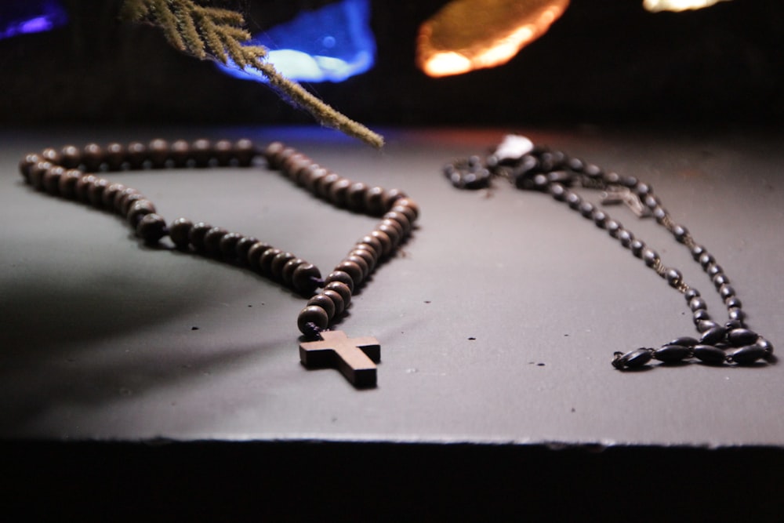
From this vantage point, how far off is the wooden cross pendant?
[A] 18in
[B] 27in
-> A
